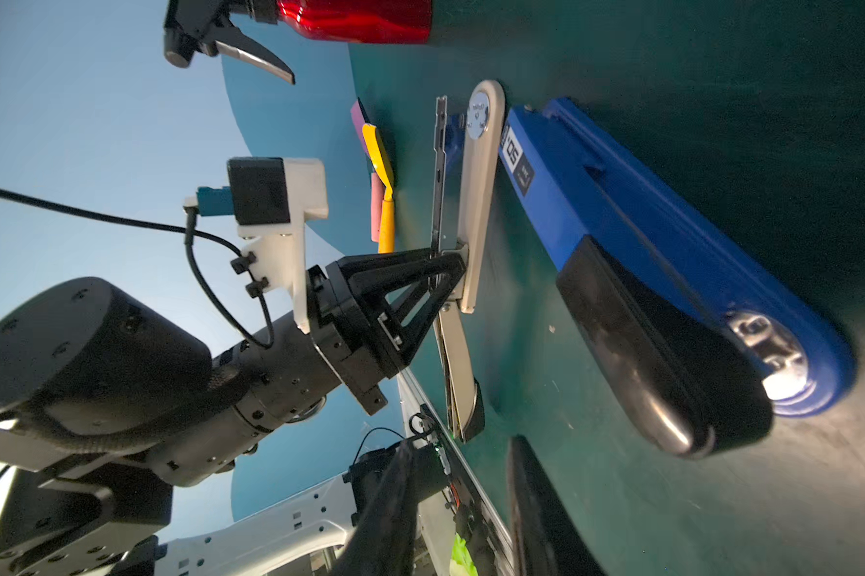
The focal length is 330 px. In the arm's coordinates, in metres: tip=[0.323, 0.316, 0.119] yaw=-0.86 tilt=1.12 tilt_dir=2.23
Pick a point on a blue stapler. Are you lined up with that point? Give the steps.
Blue stapler: pixel (712, 352)
Spot straight below the gripper: (685, 346)
Gap right in the picture ≈ 0.025 m
Gap up in the picture ≈ 0.030 m
Picture right, in the arm's axes = (cos(yaw), sin(yaw)) = (cos(-0.86), sin(-0.86)) = (0.652, -0.758)
Picture up, in the arm's axes = (-sin(yaw), cos(yaw)) = (0.758, 0.652)
Move = gap right * picture right + gap up * picture up = 0.025 * (0.652, -0.758) + 0.030 * (0.758, 0.652) = (0.039, 0.001) m
Goal = tip + move = (0.323, 0.316) + (0.039, 0.001) = (0.362, 0.317) m
Distance to move = sqrt(0.039^2 + 0.001^2) = 0.039 m
Lined up (within 0.02 m)? 0.039 >= 0.02, so no
